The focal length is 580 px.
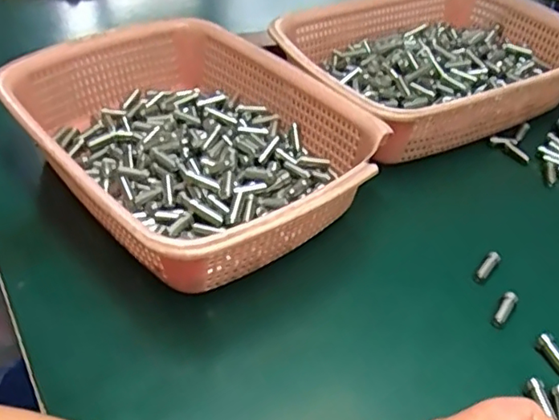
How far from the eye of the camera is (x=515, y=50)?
0.62 metres

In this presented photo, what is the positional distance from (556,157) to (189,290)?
14.21 inches

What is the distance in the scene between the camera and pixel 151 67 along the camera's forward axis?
1.871ft

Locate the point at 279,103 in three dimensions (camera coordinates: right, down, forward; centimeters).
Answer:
(0.0, -9.7, 52.5)

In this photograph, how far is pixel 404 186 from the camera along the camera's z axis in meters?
0.49

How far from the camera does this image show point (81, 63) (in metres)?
0.52

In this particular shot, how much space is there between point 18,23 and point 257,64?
53.7 cm

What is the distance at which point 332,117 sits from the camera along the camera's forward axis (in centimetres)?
48.8

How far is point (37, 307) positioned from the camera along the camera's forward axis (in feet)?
1.30

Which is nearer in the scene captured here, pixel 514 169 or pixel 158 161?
pixel 158 161

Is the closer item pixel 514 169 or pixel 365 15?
pixel 514 169

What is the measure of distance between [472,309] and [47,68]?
0.40 metres

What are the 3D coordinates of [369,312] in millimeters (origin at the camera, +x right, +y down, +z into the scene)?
(61, 69, 389)

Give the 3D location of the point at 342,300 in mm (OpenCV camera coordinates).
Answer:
(43, 62, 392)

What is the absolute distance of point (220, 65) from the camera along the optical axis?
561mm

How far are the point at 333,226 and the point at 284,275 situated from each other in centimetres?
6.7

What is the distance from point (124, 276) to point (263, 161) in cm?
14.7

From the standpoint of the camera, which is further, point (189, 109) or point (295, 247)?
point (189, 109)

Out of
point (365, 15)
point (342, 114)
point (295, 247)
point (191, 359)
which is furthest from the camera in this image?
point (365, 15)

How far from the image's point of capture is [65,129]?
0.52 m

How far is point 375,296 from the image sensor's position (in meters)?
0.40

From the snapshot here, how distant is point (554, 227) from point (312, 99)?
0.741ft

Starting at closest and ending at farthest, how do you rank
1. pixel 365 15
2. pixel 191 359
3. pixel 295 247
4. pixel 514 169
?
pixel 191 359, pixel 295 247, pixel 514 169, pixel 365 15
